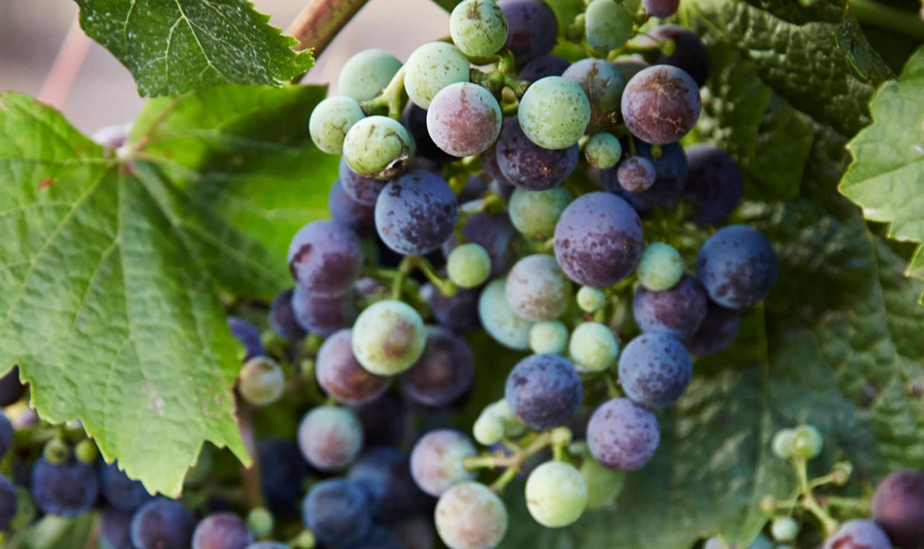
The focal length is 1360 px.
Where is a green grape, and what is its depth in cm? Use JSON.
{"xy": [388, 338], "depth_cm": 24.7}
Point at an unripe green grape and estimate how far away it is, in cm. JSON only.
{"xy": [554, 113], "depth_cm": 21.3}
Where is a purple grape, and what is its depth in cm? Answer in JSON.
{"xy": [598, 240], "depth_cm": 22.7}
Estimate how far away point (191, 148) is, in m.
0.29
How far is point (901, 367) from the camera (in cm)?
27.1
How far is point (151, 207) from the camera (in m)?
0.28
